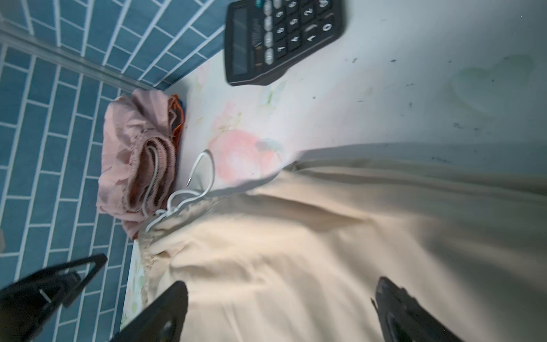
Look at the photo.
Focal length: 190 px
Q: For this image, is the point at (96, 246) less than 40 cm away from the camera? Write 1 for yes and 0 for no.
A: 0
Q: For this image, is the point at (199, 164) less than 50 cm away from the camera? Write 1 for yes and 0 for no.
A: 1
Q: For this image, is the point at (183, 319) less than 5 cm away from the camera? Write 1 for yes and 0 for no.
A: 0
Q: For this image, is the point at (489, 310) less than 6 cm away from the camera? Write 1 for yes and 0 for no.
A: 0
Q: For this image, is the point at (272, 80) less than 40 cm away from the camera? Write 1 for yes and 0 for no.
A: 1
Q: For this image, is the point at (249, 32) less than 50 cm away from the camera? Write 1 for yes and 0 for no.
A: 1
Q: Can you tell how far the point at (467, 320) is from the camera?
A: Approximately 10.8 cm
